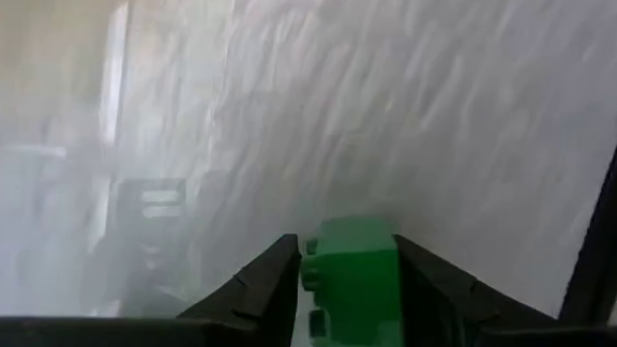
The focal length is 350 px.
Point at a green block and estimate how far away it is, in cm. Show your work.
Position in the image: (349, 271)
Opposite edges: (314, 302), (400, 297)
Apparent size = √((400 - 314)² + (302 - 297)²) = 86 px
Actual size ≈ 2.1 cm
Depth = focal length · actual size / apparent size = 350 · 2.1 / 86 = 8.5 cm
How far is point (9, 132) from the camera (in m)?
0.100
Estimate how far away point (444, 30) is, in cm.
11.1
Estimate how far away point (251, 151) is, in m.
0.109
